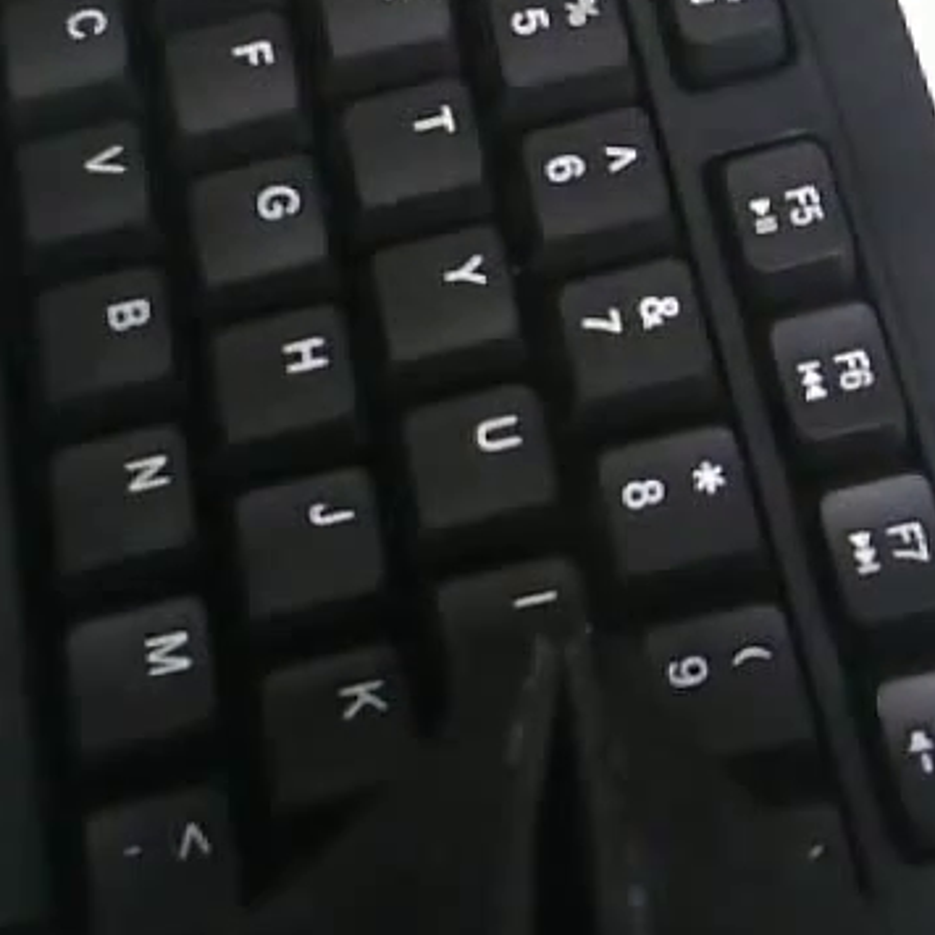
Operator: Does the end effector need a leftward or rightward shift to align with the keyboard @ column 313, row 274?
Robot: Left, no doubt.
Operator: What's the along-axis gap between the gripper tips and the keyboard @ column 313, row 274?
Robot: Close to 0.036 m.
